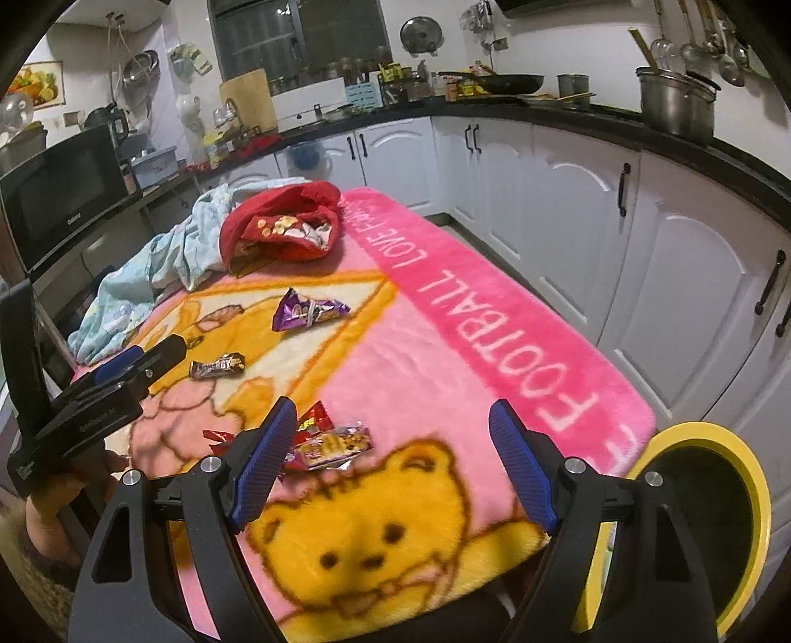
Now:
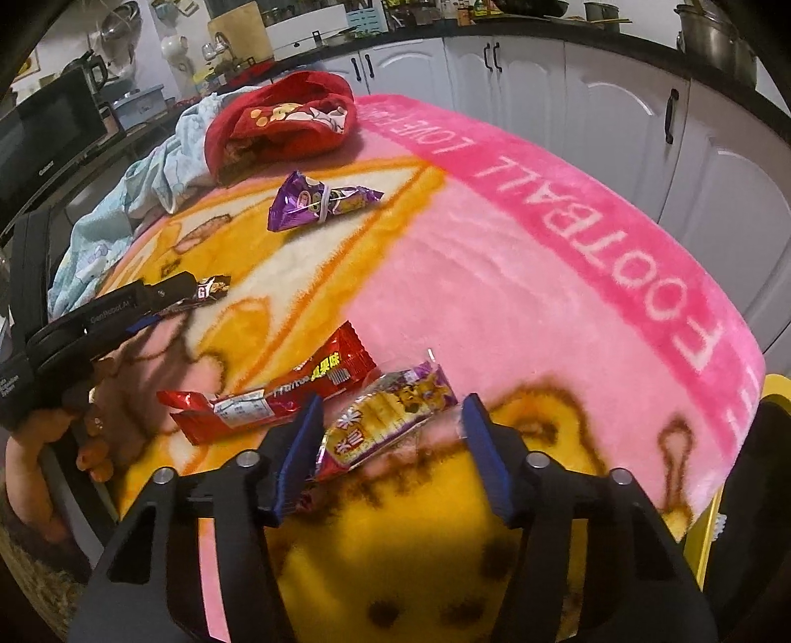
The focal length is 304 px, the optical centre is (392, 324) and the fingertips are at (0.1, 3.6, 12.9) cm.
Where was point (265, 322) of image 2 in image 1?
[270, 394]
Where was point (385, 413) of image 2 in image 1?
[335, 446]
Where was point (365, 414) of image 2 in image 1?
[324, 443]
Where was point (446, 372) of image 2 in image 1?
[371, 429]
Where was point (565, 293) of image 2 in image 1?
[456, 382]
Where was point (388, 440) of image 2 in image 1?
[335, 460]
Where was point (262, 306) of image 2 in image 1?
[268, 383]
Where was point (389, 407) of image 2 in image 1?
[337, 443]
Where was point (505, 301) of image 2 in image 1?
[415, 387]
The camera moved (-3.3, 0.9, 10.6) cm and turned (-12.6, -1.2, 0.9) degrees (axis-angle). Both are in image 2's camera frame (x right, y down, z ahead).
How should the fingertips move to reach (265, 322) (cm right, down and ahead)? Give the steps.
Same point in image 1: (270, 394)
Lens distortion: too large to triangulate
Estimated depth ≈ 17.1 cm
Right of the camera ≈ -7.7 cm
Down from the camera ≈ -0.1 cm
Offset = (right, down, depth) - fingertips = (-7.7, -0.1, 17.1) - (0.1, 3.6, 12.9) = (-7.8, -3.7, 4.2) cm
Between the fingers? no
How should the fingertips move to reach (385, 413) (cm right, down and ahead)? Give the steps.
Same point in image 1: (335, 446)
Lens distortion: too large to triangulate
Estimated depth ≈ 11.5 cm
Right of the camera = (x - centre x) * depth / focal length = (385 - 392) * 11.5 / 304 = -0.3 cm
Down from the camera = (y - centre y) * depth / focal length = (413 - 324) * 11.5 / 304 = 3.4 cm
Offset = (right, down, depth) - fingertips = (-0.3, 3.4, 11.5) - (0.1, 3.6, 12.9) = (-0.4, -0.2, -1.4) cm
Between the fingers? yes
